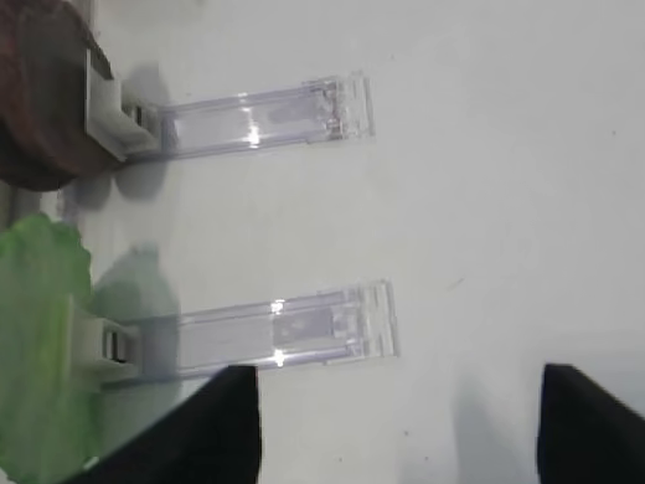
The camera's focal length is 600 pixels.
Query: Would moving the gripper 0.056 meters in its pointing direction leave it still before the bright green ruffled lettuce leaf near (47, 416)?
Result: Yes
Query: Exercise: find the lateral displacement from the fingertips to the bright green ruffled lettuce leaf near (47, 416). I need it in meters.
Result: 0.14 meters to the left
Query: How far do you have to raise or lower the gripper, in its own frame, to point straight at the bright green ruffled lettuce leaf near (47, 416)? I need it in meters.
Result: 0.07 meters down
